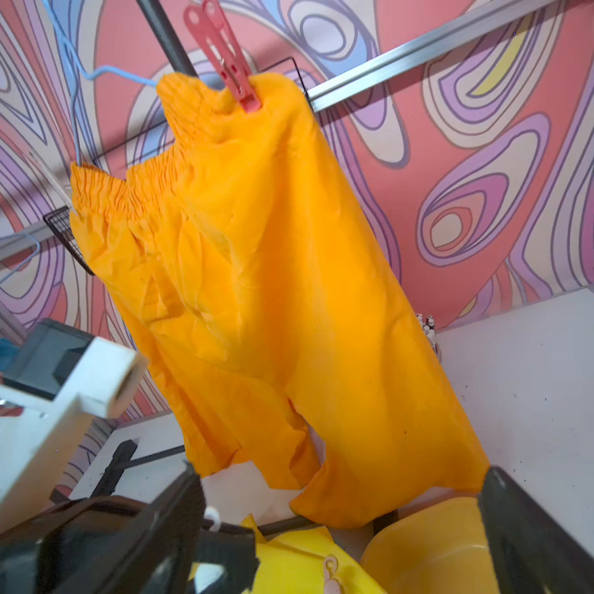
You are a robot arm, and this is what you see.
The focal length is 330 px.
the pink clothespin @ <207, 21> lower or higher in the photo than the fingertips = Higher.
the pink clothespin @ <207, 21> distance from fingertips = 227 millimeters.
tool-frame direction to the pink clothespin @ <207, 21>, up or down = Up.
